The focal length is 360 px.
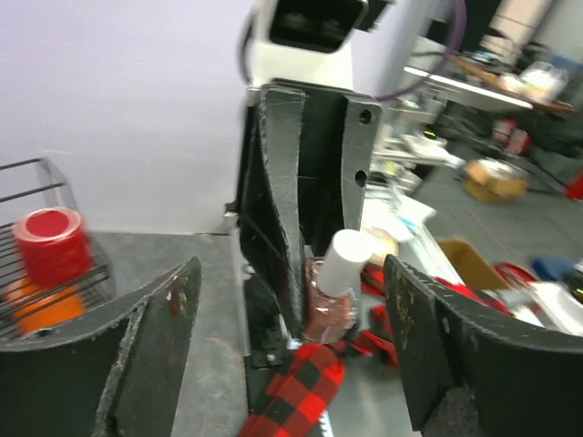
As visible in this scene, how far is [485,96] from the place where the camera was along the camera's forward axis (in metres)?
0.935

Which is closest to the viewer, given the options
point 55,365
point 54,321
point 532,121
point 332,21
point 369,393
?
point 55,365

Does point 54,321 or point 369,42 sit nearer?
point 54,321

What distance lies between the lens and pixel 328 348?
0.618 m

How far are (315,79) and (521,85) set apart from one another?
3293 millimetres

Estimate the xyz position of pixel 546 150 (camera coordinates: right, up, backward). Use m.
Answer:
(2.371, 0.659, -3.362)

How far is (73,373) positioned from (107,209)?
0.855 meters

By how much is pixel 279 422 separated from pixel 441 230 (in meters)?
2.248

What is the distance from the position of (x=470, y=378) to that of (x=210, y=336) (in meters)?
0.648

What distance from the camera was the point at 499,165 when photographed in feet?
10.077

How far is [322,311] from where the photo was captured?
0.522 ft

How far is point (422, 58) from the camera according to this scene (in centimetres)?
90.1

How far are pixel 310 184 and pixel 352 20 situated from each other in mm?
89

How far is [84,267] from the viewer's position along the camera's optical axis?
1.725ft

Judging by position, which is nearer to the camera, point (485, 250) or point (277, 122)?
point (277, 122)

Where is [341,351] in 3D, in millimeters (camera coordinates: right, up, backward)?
(80, -238, -642)

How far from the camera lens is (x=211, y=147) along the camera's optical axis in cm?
77.7

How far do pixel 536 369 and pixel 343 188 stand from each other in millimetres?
140

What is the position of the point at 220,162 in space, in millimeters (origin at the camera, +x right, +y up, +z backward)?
(-171, 129, -805)

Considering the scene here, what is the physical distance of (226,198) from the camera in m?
0.874

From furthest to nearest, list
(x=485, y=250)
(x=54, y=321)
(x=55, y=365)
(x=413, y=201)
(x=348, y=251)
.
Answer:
(x=485, y=250), (x=413, y=201), (x=54, y=321), (x=348, y=251), (x=55, y=365)

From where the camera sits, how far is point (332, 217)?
19.7cm

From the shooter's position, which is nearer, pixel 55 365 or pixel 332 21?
pixel 55 365
